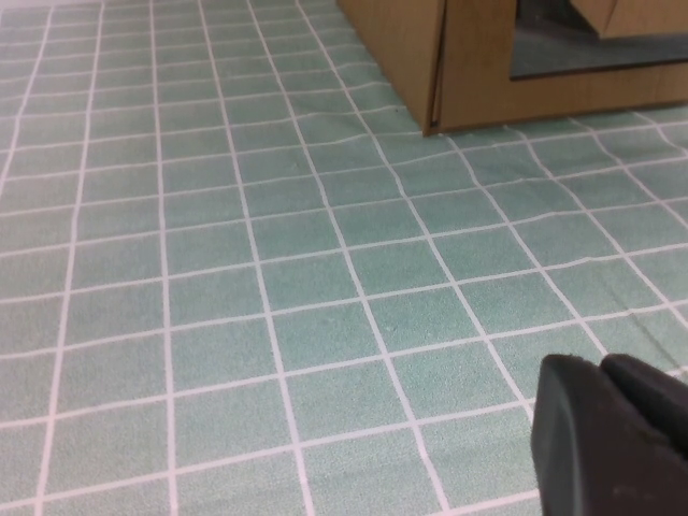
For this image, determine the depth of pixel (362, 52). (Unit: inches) I'd say 22.3 in.
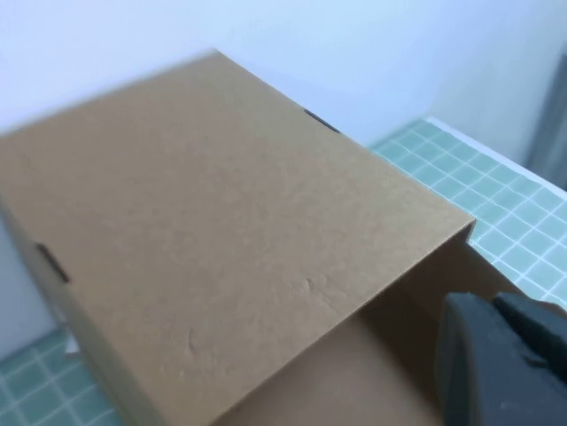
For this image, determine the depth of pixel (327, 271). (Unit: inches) I'd say 15.2 in.
